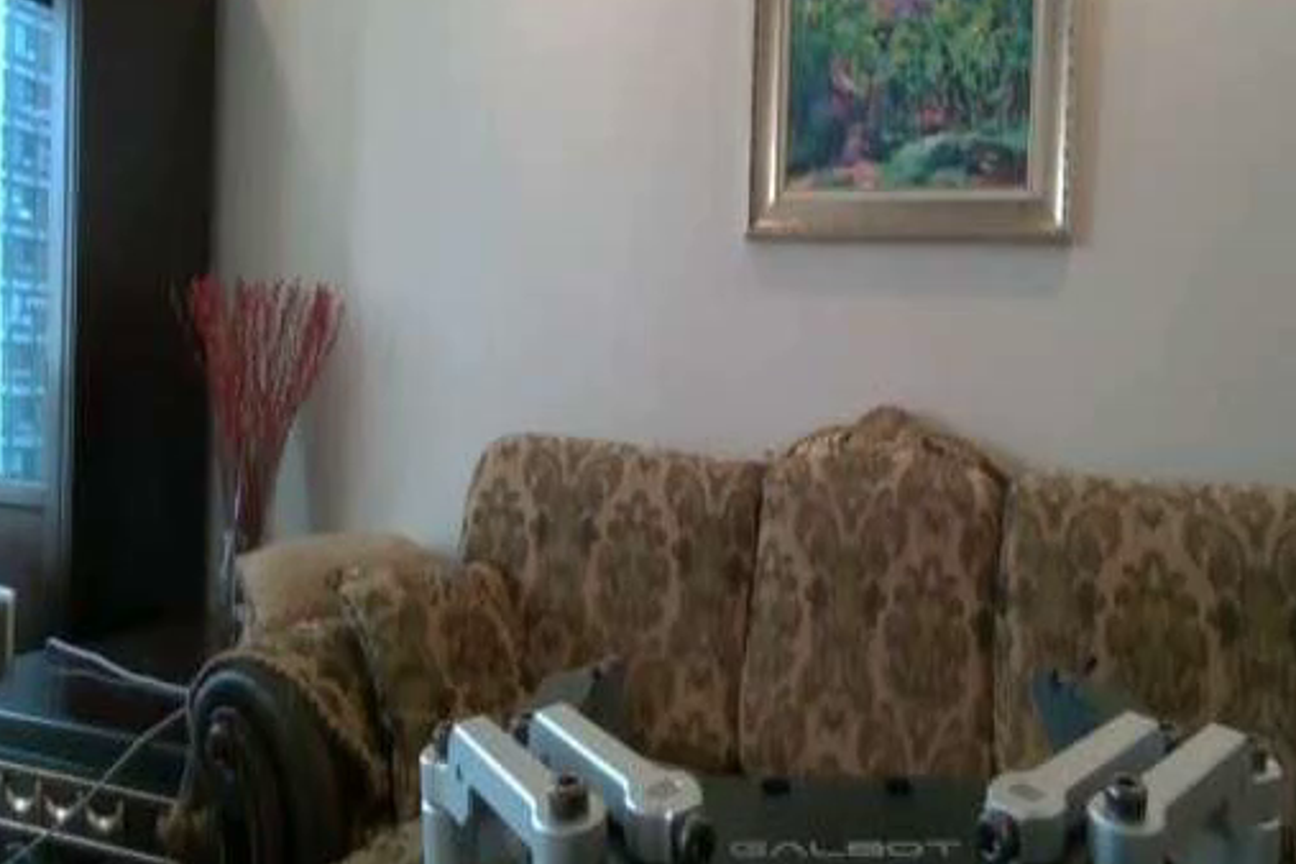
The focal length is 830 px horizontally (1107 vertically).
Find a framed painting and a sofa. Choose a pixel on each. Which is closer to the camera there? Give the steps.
Framed painting: pixel (916, 57), depth: about 207.6 cm
Sofa: pixel (972, 599), depth: about 173.9 cm
Comparison: 173.9 < 207.6
Closer to the camera: sofa
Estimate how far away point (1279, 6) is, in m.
1.875
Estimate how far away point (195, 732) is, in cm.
149.5
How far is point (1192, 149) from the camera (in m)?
1.924
